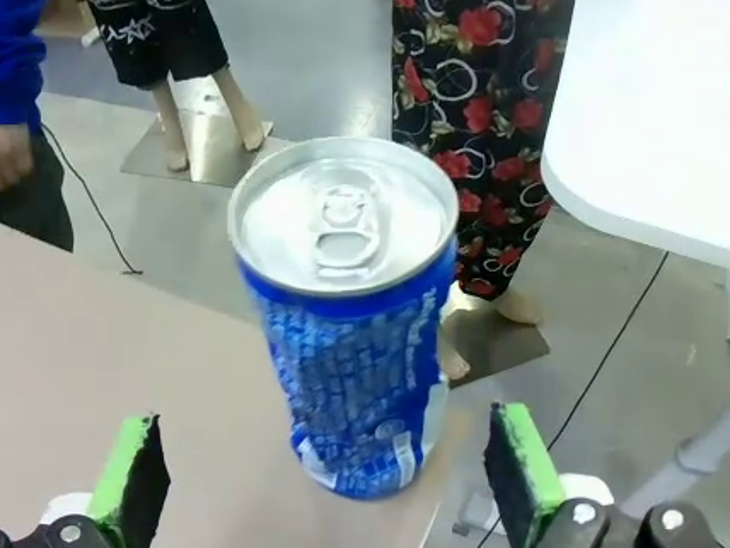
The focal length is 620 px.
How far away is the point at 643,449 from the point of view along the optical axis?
1140mm

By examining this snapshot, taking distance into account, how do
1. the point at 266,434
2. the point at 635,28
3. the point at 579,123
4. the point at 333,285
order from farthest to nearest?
the point at 635,28 → the point at 579,123 → the point at 266,434 → the point at 333,285

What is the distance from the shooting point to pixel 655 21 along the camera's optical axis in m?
0.443

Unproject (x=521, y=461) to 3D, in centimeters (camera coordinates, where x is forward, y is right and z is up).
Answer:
(11.4, 3.1, -3.7)

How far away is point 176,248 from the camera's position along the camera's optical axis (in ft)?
4.967

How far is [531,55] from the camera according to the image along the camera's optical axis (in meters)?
0.664

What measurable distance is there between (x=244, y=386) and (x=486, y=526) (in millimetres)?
927

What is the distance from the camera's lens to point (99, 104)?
1.954 meters

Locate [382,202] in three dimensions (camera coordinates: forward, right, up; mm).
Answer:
(142, 4, 17)

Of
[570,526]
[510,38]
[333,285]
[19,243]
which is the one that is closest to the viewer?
[570,526]

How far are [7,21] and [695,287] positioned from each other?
1512 millimetres

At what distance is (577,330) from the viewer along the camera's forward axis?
4.343 feet

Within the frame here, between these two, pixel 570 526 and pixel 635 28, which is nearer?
pixel 570 526

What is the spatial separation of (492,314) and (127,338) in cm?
116.0

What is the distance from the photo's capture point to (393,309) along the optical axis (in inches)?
5.20

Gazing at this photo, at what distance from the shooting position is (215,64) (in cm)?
159.4

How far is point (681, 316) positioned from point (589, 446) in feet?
1.433

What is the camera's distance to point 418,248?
13.2cm

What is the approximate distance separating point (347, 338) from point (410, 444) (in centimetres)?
7.9

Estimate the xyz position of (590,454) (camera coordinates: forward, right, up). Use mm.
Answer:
(1136, 453, -360)

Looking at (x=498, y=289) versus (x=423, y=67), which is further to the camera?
(x=498, y=289)

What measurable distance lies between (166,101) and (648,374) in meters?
1.466

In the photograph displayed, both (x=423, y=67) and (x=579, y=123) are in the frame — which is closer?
(x=579, y=123)
